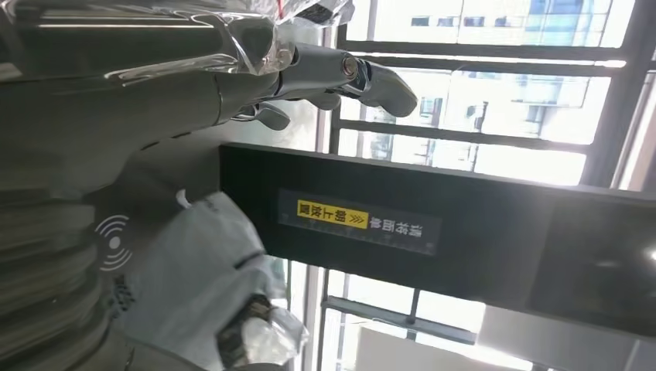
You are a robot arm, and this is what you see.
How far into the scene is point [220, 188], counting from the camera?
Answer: Around 43.0 centimeters.
